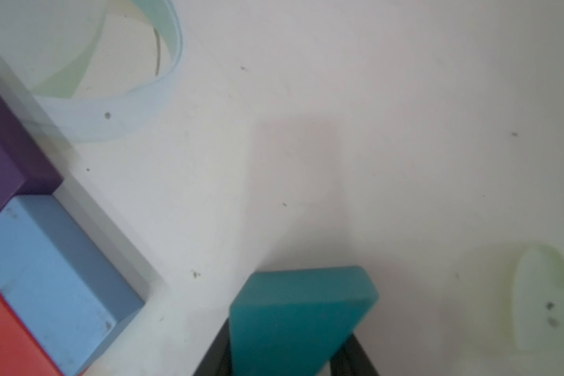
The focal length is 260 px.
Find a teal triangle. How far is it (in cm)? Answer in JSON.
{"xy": [296, 313], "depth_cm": 7.2}
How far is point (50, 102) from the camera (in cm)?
11.4
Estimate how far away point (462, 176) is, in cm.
9.4
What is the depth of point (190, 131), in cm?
10.6
